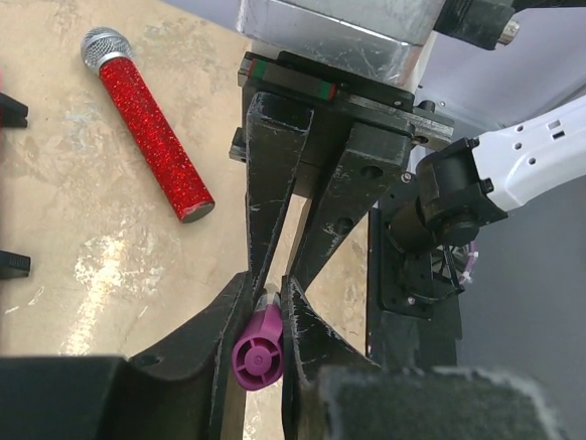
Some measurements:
[request] Determine whether point (x=113, y=424) is positioned farther from the camera than point (x=43, y=151).
[reply] no
[request] How far from point (x=128, y=323) is point (x=91, y=12) (inches)? Leave out the unit.
[reply] 14.8
[request] Of point (x=128, y=323) and point (x=343, y=296), which is a longer way from the camera?
[reply] point (x=343, y=296)
[request] Relative to the camera, is point (x=91, y=12) farther off than point (x=562, y=278)?
[reply] no
[request] Checking: how far is point (x=200, y=191) from my camera right now (inches)? Leave out the unit.
[reply] 14.8
[request] how far point (x=343, y=296) from point (x=200, y=191)
In inches, please. Leave out the unit.
[reply] 7.5
